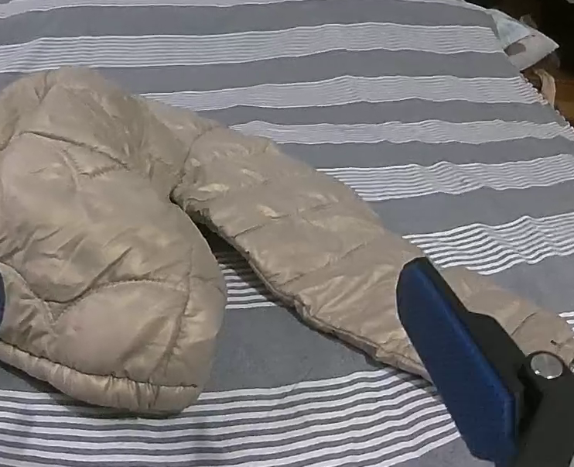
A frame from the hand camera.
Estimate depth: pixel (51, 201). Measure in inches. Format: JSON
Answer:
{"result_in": 10.3}
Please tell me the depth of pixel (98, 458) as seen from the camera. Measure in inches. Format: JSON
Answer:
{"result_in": 10.2}
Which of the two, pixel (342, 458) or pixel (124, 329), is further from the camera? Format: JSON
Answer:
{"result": "pixel (342, 458)"}
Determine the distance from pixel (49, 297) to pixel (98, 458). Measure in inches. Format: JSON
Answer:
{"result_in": 4.3}
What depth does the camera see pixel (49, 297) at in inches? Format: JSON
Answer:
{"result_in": 9.9}
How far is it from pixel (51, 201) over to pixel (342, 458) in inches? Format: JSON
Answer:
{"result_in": 9.7}
